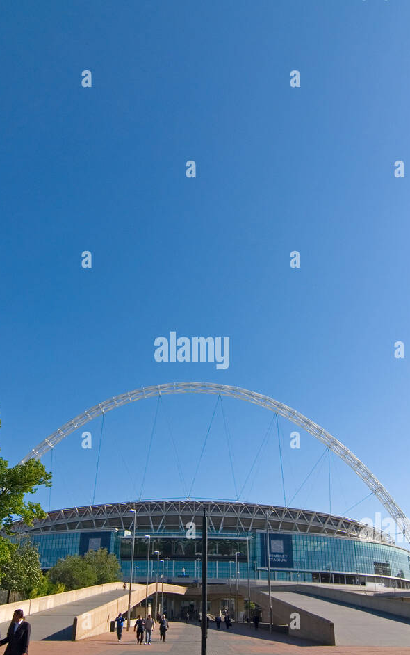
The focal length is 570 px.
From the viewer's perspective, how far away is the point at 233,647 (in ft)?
84.6

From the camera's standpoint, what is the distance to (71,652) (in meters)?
20.5

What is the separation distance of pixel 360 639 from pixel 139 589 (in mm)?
32658

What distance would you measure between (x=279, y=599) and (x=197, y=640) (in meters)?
16.4

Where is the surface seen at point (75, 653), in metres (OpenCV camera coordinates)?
(-4.90, 12.36, 20.32)

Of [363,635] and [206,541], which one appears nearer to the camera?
[206,541]

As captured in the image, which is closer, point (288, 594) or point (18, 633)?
point (18, 633)

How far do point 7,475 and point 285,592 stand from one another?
51781 millimetres

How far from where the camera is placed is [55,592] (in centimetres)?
4895

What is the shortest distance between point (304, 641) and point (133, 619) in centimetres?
2965

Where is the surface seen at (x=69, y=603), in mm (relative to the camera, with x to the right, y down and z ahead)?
(-10762, 22080, 43116)

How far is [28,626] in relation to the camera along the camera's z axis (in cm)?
1176

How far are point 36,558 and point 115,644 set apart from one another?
23.7 metres

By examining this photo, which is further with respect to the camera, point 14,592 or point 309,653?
point 14,592

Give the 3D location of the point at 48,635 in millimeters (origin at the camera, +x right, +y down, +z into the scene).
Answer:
(-7599, 14959, 26086)

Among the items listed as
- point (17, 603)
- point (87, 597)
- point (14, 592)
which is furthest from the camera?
point (87, 597)

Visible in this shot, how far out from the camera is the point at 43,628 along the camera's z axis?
92.4ft

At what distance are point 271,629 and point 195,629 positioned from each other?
35.7 feet

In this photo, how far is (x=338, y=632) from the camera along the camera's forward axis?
28.9 m

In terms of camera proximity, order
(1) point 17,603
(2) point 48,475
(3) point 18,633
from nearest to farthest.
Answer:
(3) point 18,633 < (2) point 48,475 < (1) point 17,603

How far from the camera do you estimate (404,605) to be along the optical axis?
3726 centimetres

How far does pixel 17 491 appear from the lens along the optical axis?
2523 centimetres

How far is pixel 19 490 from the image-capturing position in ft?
82.8
